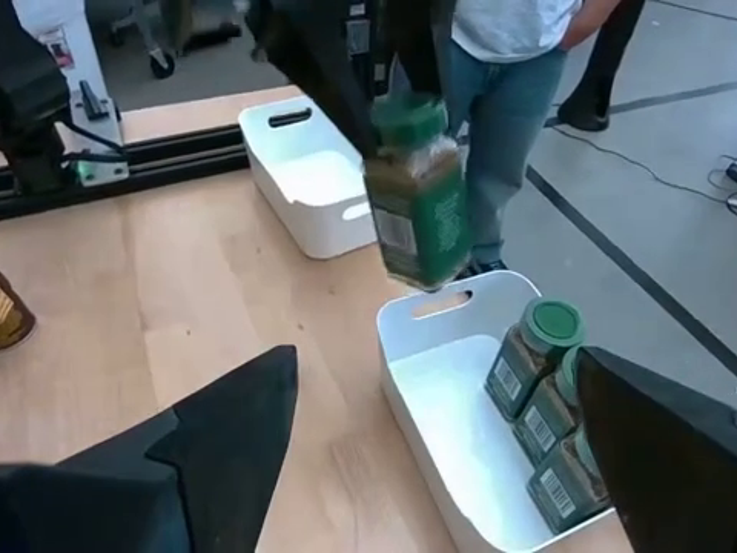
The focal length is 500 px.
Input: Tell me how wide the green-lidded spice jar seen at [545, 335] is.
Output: That'd be about 4.0 cm.
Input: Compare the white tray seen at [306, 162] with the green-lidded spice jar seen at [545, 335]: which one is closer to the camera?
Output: Should be the green-lidded spice jar.
